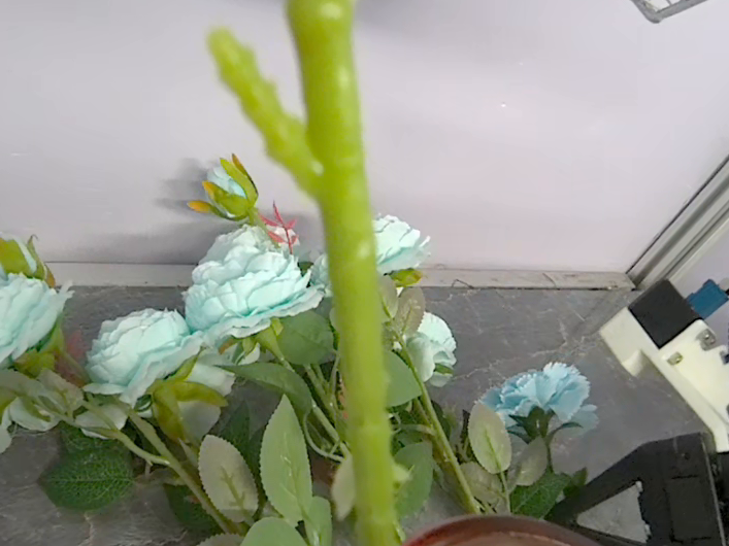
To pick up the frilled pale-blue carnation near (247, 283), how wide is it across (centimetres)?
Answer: Roughly 6.2 cm.
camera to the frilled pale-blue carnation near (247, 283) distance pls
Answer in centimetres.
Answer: Close to 35.6 cm.
